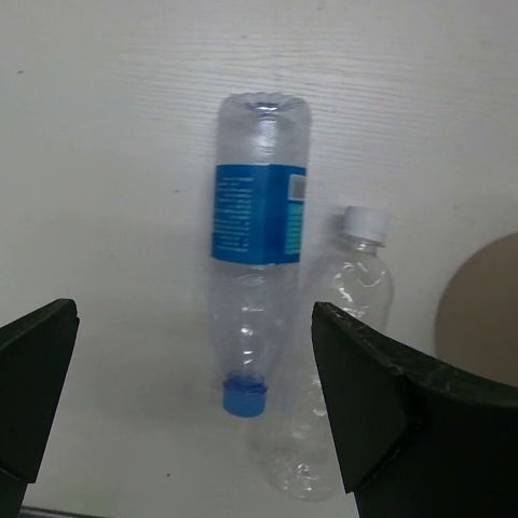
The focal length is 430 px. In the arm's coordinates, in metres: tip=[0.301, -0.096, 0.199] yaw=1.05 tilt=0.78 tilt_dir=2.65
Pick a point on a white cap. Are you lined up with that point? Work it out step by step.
White cap: pixel (367, 223)
Spot straight below the gripper: (209, 258)
Error right in the picture ≈ 0.108 m
Error up in the picture ≈ 0.029 m
Picture right, in the arm's axes = (cos(yaw), sin(yaw)) = (cos(1.05), sin(1.05)) = (0.498, 0.867)
Picture up, in the arm's axes = (-sin(yaw), cos(yaw)) = (-0.867, 0.498)
Move = error right × picture right + error up × picture up = 0.108 × (0.498, 0.867) + 0.029 × (-0.867, 0.498) = (0.029, 0.108) m
New position = tip + move = (0.301, -0.096) + (0.029, 0.108) = (0.330, 0.012) m
Length of the move = √(0.029² + 0.108²) = 0.112 m
Lined up (within 0.02 m)? 0.112 ≥ 0.02, so no
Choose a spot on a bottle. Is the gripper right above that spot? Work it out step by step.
Bottle: pixel (263, 128)
Spot straight below the gripper: (209, 258)
Error right in the picture ≈ 0.037 m
Error up in the picture ≈ 0.088 m
Picture right, in the arm's axes = (cos(yaw), sin(yaw)) = (cos(1.05), sin(1.05)) = (0.498, 0.867)
Picture up, in the arm's axes = (-sin(yaw), cos(yaw)) = (-0.867, 0.498)
Move = error right × picture right + error up × picture up = 0.037 × (0.498, 0.867) + 0.088 × (-0.867, 0.498) = (-0.058, 0.076) m
New position = tip + move = (0.301, -0.096) + (-0.058, 0.076) = (0.243, -0.020) m
Length of the move = √((-0.058)² + 0.076²) = 0.096 m
Lined up (within 0.02 m)? 0.096 ≥ 0.02, so no
